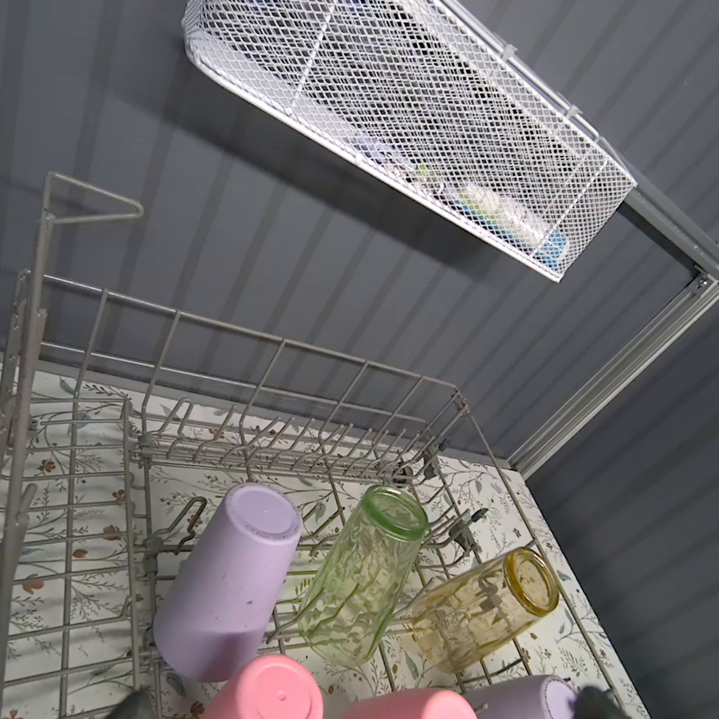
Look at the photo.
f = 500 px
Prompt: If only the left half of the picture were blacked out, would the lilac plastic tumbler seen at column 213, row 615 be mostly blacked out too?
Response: yes

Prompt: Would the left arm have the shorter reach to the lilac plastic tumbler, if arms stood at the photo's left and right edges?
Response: yes

